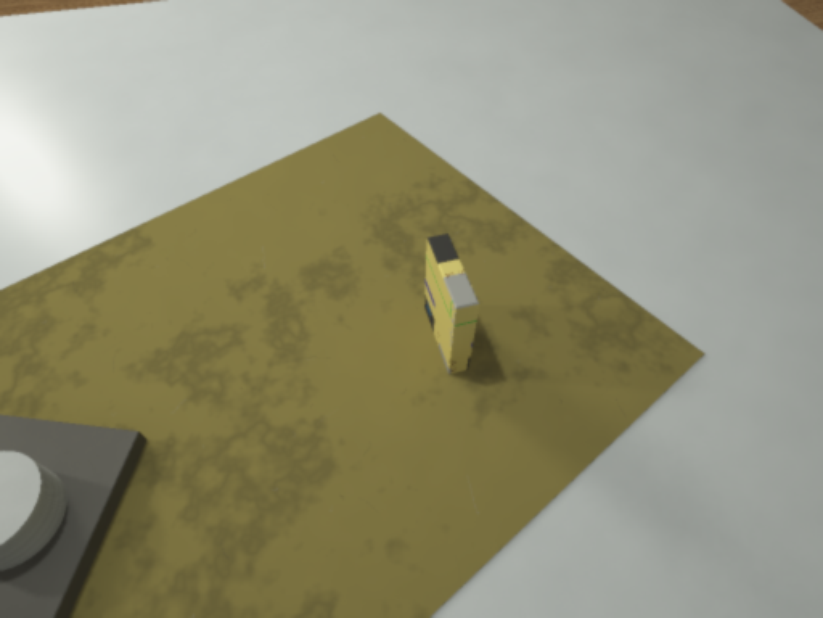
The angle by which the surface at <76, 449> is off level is 0 deg.
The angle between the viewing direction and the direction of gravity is 37 deg.
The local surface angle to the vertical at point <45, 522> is 0 deg.
